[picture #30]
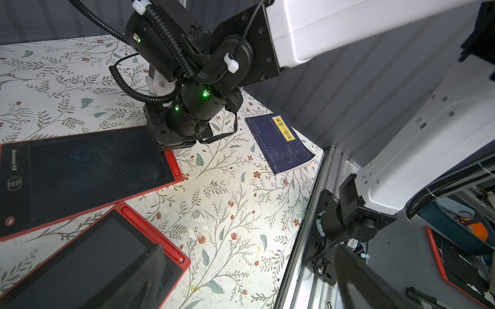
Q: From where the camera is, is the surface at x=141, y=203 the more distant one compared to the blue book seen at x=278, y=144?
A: No
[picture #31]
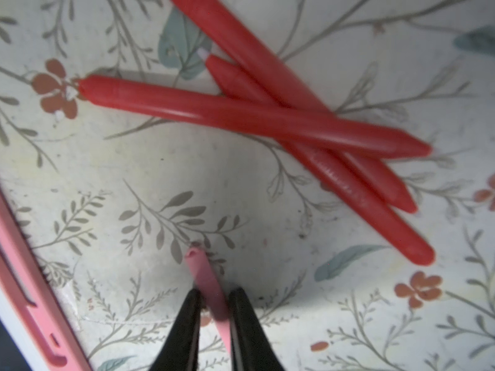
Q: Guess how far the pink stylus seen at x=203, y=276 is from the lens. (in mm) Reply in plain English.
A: I'd estimate 88 mm.
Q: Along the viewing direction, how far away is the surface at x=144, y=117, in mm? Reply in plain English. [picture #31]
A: Close to 69 mm.
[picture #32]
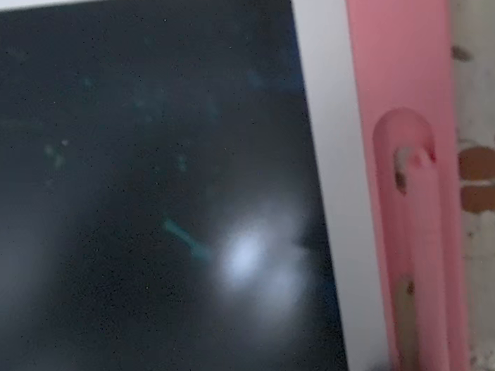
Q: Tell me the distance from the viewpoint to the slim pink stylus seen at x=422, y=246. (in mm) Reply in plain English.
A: Approximately 80 mm.
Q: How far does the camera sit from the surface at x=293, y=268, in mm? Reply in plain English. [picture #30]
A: About 320 mm from the camera.
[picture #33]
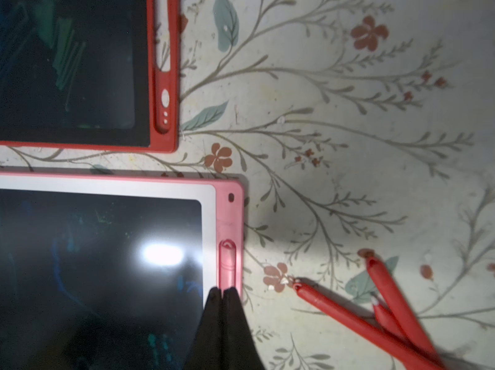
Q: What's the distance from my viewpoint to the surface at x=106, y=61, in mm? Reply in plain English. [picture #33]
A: The surface at x=106, y=61 sits about 107 mm away.
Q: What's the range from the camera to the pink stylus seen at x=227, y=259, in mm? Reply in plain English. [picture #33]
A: Roughly 123 mm from the viewpoint.
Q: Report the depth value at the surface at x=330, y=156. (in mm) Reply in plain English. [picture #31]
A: That's 78 mm.
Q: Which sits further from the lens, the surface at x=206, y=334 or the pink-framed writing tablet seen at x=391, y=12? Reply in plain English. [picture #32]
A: Farther: the surface at x=206, y=334
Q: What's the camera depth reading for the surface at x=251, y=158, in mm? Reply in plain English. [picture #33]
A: 115 mm from the camera.
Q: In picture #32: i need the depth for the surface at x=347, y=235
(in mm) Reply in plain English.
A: It's roughly 86 mm from the lens.
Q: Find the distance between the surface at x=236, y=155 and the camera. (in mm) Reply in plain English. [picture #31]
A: That's 77 mm.
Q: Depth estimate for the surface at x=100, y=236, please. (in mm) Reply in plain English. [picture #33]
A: Depth: 126 mm.
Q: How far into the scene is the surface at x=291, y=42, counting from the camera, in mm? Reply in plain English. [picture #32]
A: Close to 76 mm.
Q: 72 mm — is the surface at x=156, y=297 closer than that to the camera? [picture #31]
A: No
